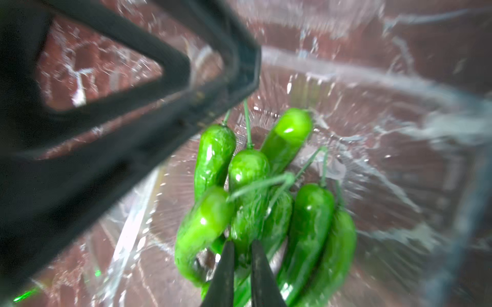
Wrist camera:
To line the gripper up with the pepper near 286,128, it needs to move 3 cm right.
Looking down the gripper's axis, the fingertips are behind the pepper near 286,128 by 5 cm.
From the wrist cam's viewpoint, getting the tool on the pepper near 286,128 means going up.
